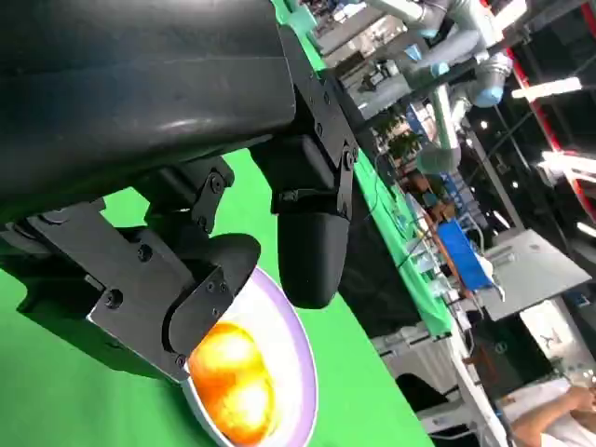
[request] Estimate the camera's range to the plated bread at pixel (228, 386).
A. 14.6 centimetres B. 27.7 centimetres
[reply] B
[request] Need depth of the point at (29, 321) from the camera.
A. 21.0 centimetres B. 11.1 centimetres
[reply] A
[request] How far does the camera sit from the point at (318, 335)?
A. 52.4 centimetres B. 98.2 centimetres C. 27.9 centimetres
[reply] A
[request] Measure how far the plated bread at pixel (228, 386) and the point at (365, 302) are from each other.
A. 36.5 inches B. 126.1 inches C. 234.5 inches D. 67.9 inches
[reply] A
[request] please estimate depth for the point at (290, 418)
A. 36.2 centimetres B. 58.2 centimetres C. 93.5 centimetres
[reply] A
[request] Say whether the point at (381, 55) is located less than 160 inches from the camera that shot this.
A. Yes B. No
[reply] A
